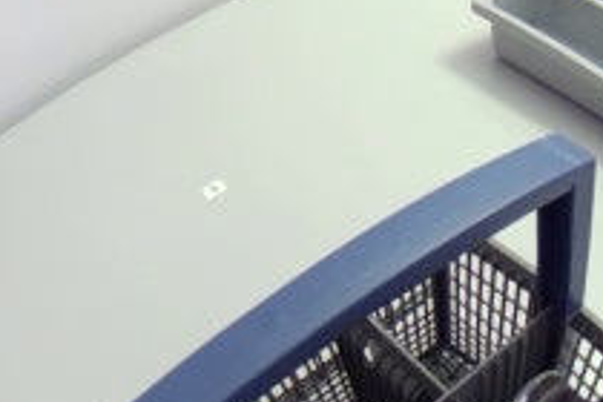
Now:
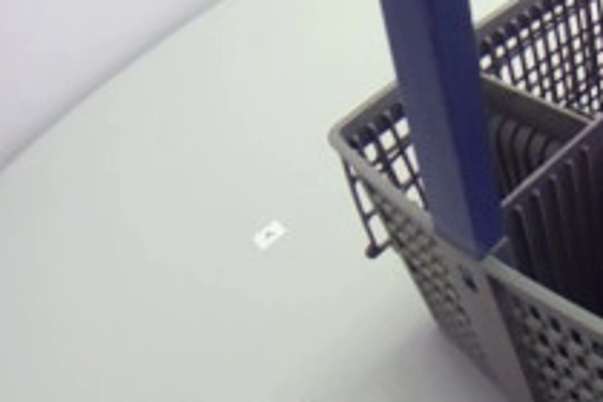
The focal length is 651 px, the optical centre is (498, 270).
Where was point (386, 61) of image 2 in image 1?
[162, 258]
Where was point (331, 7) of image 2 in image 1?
[129, 157]
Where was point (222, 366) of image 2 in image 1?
out of view
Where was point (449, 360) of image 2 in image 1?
out of view
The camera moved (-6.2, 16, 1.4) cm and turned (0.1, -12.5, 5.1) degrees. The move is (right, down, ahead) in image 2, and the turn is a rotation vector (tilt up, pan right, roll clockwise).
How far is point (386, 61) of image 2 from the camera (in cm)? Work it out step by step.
In image 1: (162, 258)
Lens distortion: too large to triangulate
Depth: about 44.6 cm
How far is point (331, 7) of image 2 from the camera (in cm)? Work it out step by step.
In image 1: (129, 157)
Lens distortion: too large to triangulate
Depth: about 52.4 cm
